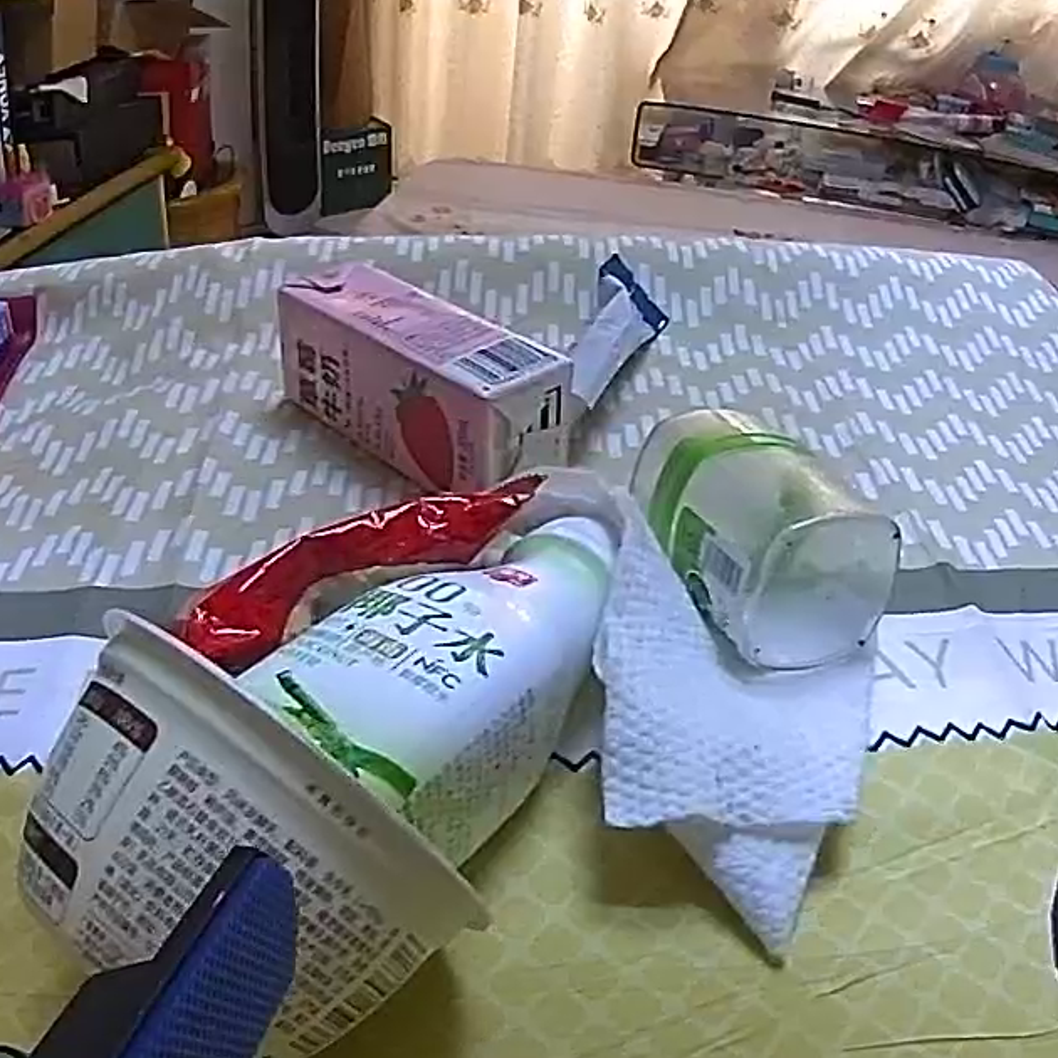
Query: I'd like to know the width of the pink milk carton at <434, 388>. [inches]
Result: 2.3 inches
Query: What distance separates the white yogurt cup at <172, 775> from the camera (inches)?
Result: 6.0 inches
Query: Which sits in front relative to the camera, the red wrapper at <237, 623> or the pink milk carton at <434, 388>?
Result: the red wrapper
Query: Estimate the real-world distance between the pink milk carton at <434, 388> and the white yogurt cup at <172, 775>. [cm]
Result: 19.6 centimeters
